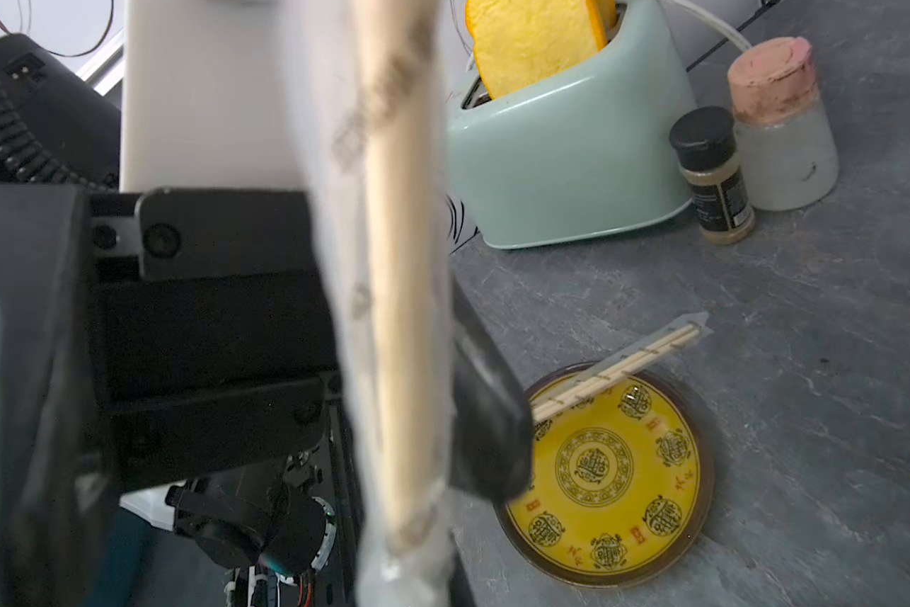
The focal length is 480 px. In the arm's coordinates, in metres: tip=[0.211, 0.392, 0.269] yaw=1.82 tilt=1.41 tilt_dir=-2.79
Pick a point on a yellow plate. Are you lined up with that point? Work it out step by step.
Yellow plate: at (661, 480)
Where the gripper would land if lowered vertically: below the image
Offset right in the image ~ 0.034 m
Offset up in the image ~ 0.127 m
Image right, in the arm's axes = (cos(yaw), sin(yaw)) = (cos(1.82), sin(1.82)) = (-0.247, 0.969)
Image up, in the arm's axes = (-sin(yaw), cos(yaw)) = (-0.969, -0.247)
Move = offset right * image right + offset up * image up = 0.034 * (-0.247, 0.969) + 0.127 * (-0.969, -0.247) = (-0.131, 0.002) m
New position = tip + move = (0.211, 0.392) + (-0.131, 0.002) = (0.080, 0.394) m
Length of the move = sqrt((-0.131)**2 + 0.002**2) = 0.131 m
Lined up (within 0.02 m)? 0.131 >= 0.02, so no
